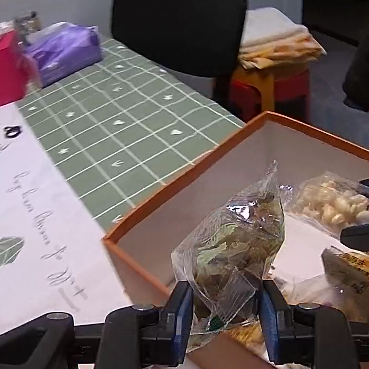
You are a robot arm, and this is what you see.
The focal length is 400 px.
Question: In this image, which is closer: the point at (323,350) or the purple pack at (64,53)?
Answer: point at (323,350)

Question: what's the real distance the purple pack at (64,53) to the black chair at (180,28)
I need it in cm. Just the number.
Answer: 24.1

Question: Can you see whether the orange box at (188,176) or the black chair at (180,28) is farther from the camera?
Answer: black chair

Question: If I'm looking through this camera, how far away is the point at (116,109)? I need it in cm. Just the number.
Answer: 64.2

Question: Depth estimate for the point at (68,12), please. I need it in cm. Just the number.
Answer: 99.2

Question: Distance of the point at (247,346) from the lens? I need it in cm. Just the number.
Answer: 20.6

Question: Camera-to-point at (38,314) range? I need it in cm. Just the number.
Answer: 37.2

